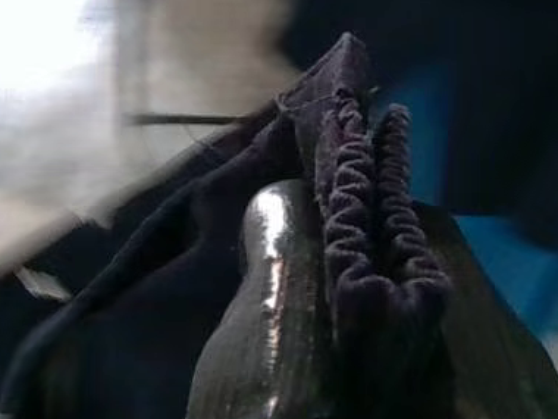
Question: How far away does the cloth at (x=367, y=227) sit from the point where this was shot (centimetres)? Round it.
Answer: I'd say 7 cm.

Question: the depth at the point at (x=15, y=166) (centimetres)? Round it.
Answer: Approximately 96 cm.

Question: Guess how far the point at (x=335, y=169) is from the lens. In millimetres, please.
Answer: 76 mm.

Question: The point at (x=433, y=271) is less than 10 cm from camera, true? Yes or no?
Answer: Yes.

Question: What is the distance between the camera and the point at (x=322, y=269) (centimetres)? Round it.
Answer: 7 cm or so.

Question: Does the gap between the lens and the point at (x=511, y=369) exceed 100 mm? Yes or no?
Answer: No.

